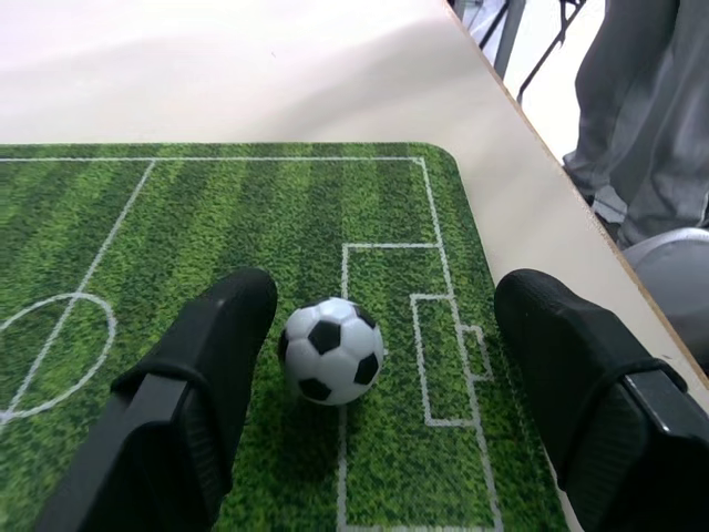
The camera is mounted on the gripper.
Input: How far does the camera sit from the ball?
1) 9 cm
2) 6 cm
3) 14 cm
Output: 1) 9 cm
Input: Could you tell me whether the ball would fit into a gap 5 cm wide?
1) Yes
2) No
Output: 1) Yes
